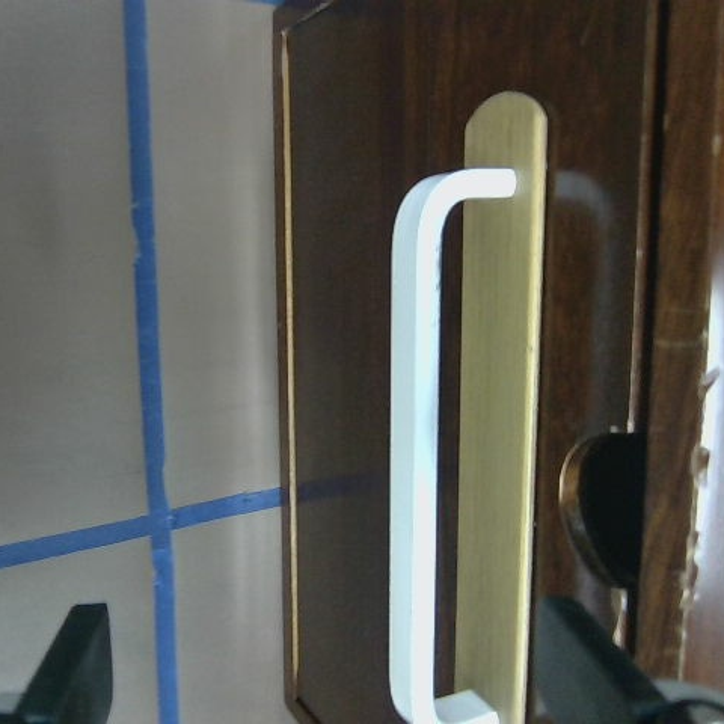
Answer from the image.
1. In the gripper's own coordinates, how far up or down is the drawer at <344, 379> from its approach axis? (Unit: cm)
3.6 up
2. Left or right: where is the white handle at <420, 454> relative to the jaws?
right
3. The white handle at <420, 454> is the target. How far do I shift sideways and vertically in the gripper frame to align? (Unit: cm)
2.9 right, 3.0 up
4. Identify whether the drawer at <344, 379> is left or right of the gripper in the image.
right
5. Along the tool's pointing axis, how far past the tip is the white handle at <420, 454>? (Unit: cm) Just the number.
3.3
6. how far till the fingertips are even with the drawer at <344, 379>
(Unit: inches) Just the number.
5.3
